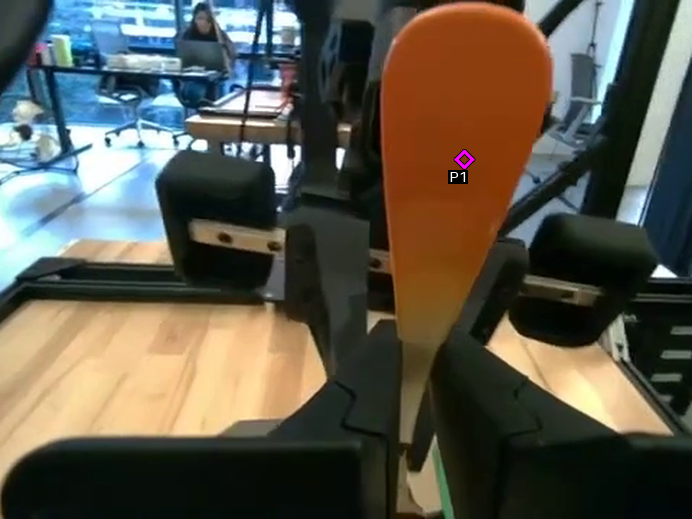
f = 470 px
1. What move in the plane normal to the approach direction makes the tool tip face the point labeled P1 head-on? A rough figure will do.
Right: 0 inches; up: 2 inches.
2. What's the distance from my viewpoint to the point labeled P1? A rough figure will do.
Approximately 3 inches.
